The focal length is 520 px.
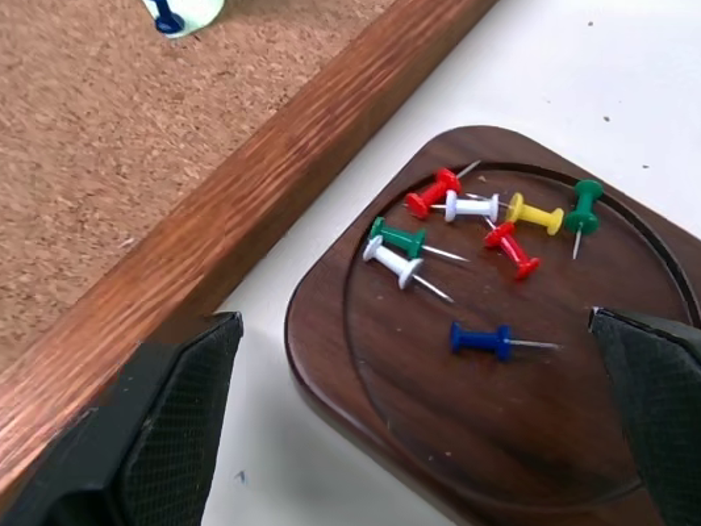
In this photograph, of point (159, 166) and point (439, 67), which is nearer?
point (159, 166)

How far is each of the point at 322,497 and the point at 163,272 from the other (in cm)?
5.9

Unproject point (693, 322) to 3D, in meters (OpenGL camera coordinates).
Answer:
(0.081, -0.014, -0.119)

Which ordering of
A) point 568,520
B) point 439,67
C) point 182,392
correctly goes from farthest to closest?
point 439,67
point 568,520
point 182,392

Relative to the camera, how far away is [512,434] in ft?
0.343

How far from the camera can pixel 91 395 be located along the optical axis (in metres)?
0.101

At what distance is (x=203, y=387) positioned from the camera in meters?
0.080

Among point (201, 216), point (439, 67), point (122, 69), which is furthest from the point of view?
point (439, 67)

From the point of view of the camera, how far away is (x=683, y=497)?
0.232ft

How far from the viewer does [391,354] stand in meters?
0.112

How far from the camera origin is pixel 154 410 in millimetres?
64

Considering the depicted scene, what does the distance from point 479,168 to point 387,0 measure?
0.222 ft

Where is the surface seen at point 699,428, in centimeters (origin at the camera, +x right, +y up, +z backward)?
(4.7, -2.2, -6.7)

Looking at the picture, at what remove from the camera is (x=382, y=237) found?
0.122 m

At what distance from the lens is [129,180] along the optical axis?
128 mm

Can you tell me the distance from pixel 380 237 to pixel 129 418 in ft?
0.239

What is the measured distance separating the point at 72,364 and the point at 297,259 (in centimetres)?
5.5

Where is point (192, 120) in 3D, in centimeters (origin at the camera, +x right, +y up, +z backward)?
(-4.1, 3.7, -13.7)

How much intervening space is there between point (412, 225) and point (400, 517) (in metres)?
0.066

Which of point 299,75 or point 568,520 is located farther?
point 299,75

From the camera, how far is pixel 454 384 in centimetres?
10.9

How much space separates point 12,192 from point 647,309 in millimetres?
154

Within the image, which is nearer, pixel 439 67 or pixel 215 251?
pixel 215 251
